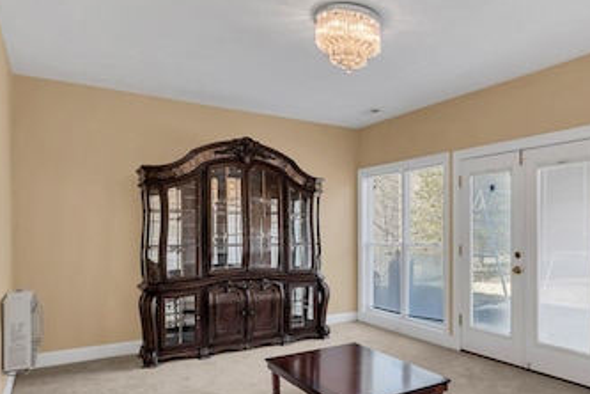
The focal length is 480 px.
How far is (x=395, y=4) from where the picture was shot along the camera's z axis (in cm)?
298

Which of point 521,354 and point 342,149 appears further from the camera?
point 342,149

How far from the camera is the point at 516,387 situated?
3411 millimetres

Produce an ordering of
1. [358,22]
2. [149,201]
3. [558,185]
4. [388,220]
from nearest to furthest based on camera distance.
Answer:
1. [358,22]
2. [558,185]
3. [149,201]
4. [388,220]

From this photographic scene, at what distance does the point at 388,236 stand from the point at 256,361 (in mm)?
2266

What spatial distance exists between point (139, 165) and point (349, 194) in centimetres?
250

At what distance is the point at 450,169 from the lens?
4.83 meters

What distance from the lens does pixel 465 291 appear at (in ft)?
15.0

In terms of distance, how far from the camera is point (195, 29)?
3.62m

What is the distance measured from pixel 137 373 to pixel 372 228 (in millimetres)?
3157

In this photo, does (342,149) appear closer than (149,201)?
No

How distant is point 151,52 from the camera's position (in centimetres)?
414

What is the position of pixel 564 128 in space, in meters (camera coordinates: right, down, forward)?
(2.18, -0.56, 3.63)

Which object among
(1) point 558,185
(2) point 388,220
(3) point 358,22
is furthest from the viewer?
(2) point 388,220

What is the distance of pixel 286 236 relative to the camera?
17.6 ft

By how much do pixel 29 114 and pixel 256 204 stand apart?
206 cm

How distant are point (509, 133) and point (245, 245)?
281 centimetres

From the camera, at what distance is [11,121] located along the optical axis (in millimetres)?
4834

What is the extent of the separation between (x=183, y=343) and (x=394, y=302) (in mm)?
2448

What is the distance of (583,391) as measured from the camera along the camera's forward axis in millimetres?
3232

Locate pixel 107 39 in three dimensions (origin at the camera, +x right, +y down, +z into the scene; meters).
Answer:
(-1.27, -1.09, 3.95)

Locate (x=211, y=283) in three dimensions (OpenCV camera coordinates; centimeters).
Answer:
(-75, 85, 489)

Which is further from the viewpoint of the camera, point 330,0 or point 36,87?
point 36,87
